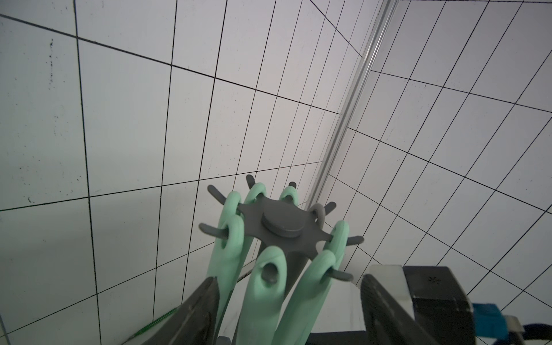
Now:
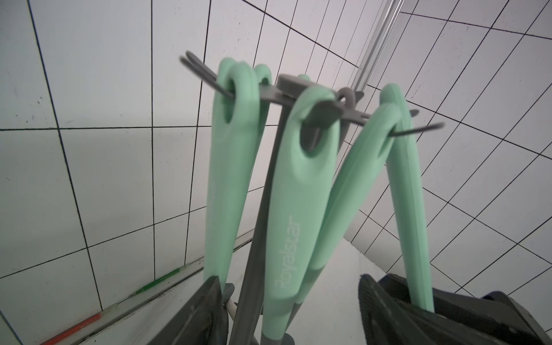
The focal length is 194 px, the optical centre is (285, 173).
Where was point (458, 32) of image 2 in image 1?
[418, 89]
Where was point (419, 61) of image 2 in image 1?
[390, 110]
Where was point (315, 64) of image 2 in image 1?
[300, 118]
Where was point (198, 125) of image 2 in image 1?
[200, 179]
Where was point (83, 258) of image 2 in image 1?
[92, 304]
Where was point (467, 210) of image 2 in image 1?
[443, 239]
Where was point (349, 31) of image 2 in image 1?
[328, 89]
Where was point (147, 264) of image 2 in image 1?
[147, 306]
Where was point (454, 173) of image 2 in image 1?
[428, 206]
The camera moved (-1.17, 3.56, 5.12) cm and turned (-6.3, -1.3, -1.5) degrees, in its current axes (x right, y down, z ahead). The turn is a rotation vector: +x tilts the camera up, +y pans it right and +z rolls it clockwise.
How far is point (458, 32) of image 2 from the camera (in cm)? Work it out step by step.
Match in image 1: (418, 89)
Lens distortion: small, but non-square pixels can throw off triangulation
Estimated depth ~ 41.0 cm
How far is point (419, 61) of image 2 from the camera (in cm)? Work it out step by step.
Match in image 1: (390, 110)
Lens distortion: small, but non-square pixels can throw off triangulation
Estimated depth ~ 45.9 cm
